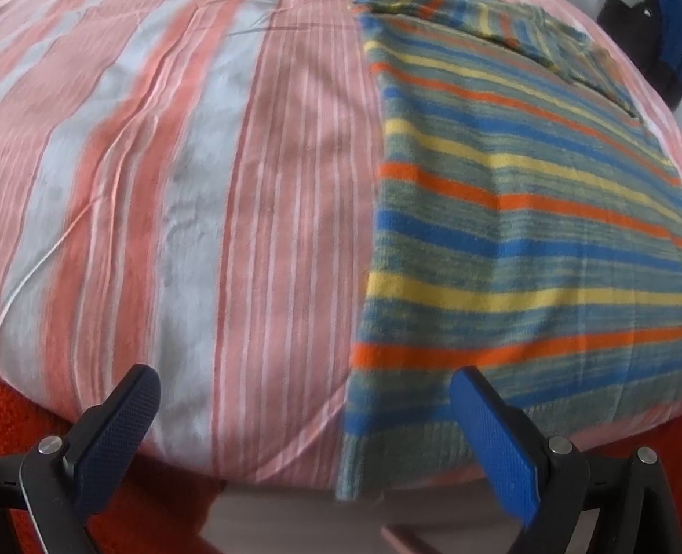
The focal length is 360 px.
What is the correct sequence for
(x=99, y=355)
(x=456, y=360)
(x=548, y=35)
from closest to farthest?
(x=99, y=355) → (x=456, y=360) → (x=548, y=35)

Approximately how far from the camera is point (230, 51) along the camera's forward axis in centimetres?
18.7

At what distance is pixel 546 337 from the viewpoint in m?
0.154

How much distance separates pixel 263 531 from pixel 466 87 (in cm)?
69.7

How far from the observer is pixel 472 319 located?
0.493 feet

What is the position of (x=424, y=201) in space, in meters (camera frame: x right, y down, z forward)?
(0.038, -0.034, 0.157)

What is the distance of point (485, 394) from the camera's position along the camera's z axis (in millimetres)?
93

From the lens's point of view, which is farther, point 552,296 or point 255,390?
point 552,296

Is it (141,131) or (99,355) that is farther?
(141,131)

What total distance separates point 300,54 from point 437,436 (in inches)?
8.96

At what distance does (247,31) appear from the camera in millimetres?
201

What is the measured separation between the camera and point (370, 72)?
7.70 inches

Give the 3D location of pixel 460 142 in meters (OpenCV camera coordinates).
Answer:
(0.068, -0.074, 0.180)

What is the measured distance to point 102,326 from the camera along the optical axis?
12.1 cm

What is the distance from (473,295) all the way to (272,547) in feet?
2.063

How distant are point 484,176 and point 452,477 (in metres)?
0.155

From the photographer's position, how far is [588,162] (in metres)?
0.201
